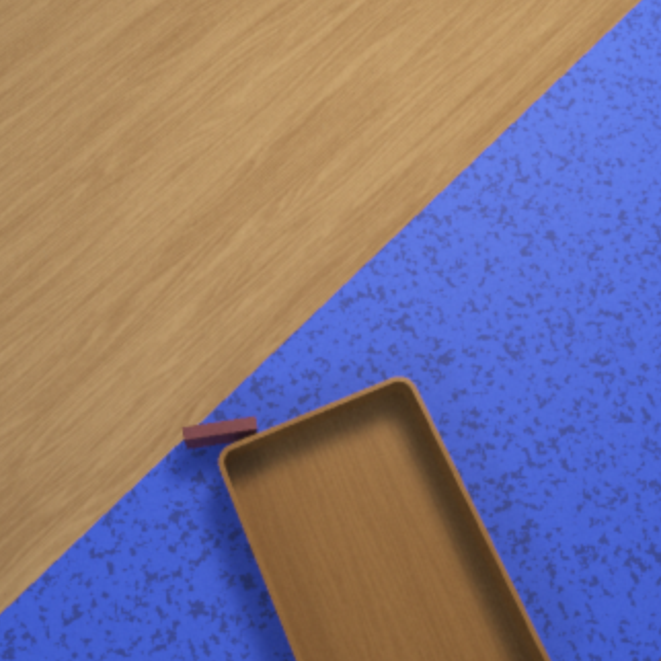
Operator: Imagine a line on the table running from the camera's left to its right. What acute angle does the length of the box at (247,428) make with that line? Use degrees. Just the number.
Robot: 10
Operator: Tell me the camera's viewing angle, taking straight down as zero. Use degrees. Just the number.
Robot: 20
